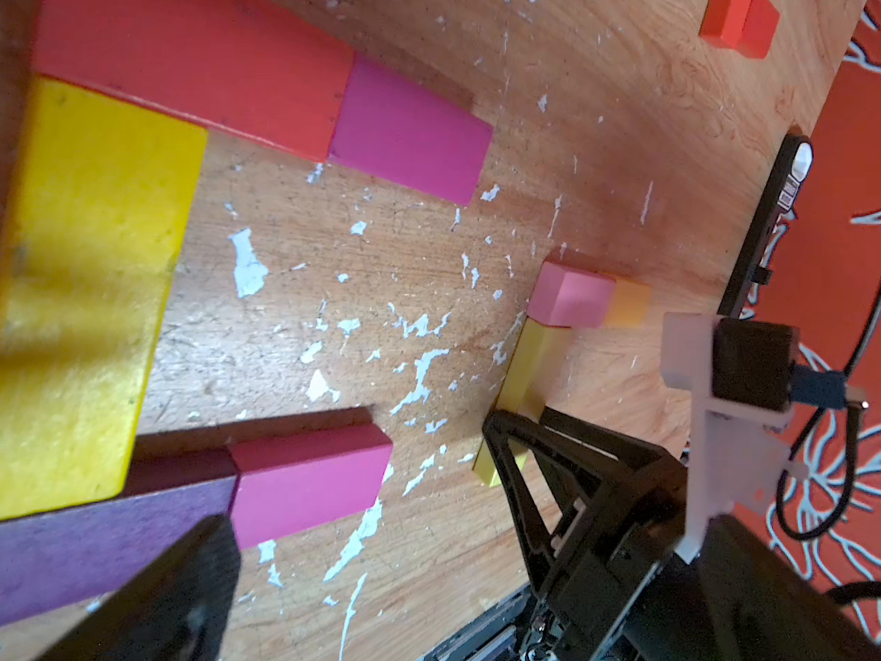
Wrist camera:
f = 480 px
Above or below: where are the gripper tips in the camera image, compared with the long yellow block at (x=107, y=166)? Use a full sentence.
In the camera image, the gripper tips are below the long yellow block at (x=107, y=166).

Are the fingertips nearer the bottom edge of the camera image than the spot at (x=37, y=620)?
No.

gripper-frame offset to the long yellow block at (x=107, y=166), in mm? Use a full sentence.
Shift 73 mm to the left, 62 mm up and 33 mm forward.

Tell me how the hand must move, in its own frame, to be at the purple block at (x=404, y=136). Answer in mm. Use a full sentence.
It's 19 mm to the left, 57 mm up and 83 mm forward.

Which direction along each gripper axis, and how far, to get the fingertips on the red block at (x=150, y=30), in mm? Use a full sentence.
You'd move 63 mm to the left, 85 mm up and 41 mm forward.

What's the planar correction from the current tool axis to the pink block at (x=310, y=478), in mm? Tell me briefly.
Go 53 mm to the left and 45 mm down.

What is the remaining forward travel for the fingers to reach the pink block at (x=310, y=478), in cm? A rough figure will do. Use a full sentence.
In the gripper's forward direction, the gap from the tips to the pink block at (x=310, y=478) measures 5 cm.

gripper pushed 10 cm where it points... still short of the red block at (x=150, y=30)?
no

